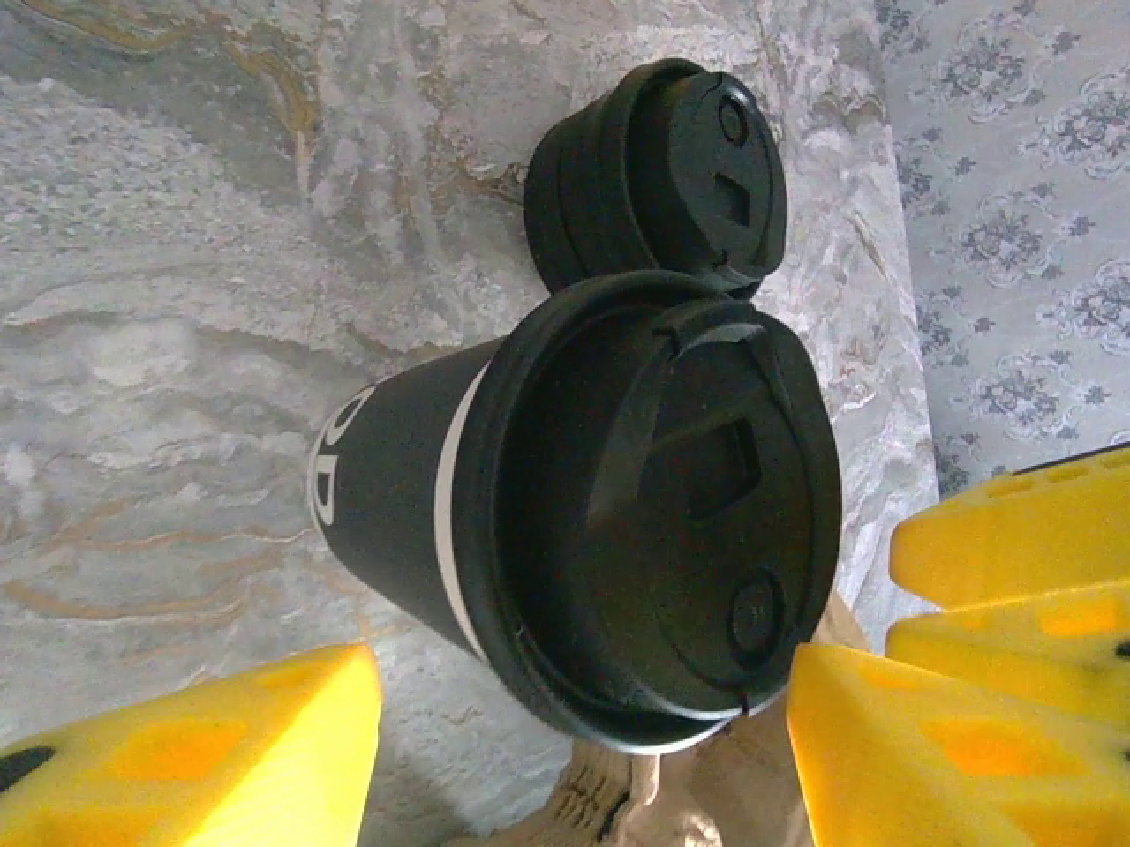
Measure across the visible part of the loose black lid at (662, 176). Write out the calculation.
Actual span ~ 9.5 cm
Opposite edges: (531, 170), (785, 182)
Span in pixels = sqrt((785 - 531)**2 + (182 - 170)**2) = 254 px
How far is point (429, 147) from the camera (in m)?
0.23
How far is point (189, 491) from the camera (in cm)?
18.0
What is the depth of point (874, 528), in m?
0.43
